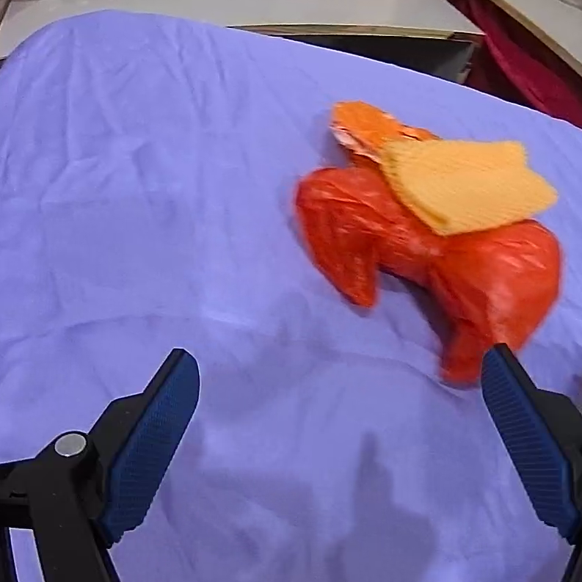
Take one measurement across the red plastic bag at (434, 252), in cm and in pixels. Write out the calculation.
Physical size ~ 14.1 cm
Edges: (332, 168), (531, 333)
Apparent size = sqrt((531 - 332)**2 + (333 - 168)**2) = 259 px
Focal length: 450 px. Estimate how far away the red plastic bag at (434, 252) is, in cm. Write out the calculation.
Depth = focal length * physical size / apparent size = 450 * 14.1 / 259 = 24.5 cm
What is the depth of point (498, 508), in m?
0.196
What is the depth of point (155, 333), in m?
0.214
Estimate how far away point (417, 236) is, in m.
0.235
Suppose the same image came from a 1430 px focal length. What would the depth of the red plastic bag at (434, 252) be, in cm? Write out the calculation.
Depth = focal length * physical size / apparent size = 1430 * 14.1 / 259 = 77.8 cm
